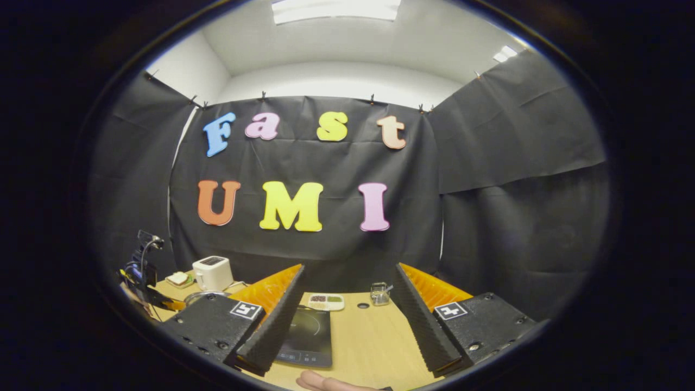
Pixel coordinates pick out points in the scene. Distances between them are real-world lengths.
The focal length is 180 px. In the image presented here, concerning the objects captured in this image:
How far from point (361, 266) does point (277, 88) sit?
172.2 cm

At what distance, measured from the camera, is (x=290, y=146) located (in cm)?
101.9

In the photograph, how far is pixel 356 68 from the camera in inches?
57.83

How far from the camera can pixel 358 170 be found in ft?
3.380

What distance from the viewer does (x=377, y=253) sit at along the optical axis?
3.167 ft

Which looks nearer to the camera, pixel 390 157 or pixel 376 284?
pixel 376 284

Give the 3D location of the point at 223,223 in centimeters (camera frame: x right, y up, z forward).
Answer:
(-75.4, -16.5, 84.6)

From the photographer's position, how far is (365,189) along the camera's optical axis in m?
1.012

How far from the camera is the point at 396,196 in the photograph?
1006 mm

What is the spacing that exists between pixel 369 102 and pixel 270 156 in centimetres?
86.2

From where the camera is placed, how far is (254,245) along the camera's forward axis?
0.888 meters

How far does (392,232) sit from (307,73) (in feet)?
5.937

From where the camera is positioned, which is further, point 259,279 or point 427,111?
point 427,111

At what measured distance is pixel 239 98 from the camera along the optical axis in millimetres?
1123

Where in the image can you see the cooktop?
(304, 338)

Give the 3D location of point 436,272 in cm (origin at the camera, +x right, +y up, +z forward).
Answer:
(56.5, -54.0, 94.0)

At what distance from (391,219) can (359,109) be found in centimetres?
90.8

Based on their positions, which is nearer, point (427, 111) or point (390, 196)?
point (390, 196)
